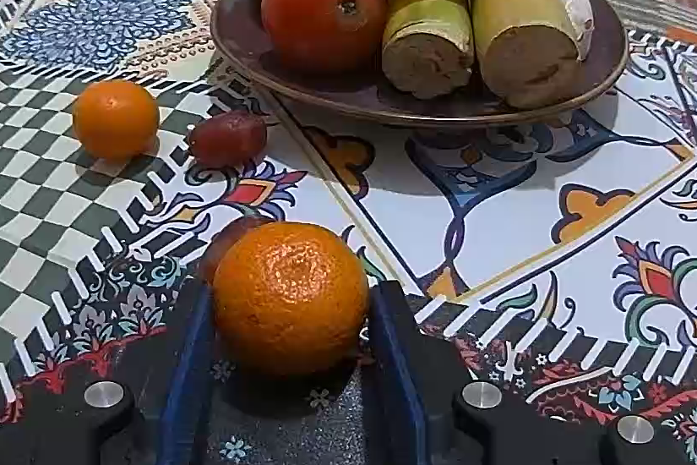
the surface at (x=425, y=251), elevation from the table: 0 inches.
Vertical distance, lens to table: 5 inches.
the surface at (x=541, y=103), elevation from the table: 1 inch.
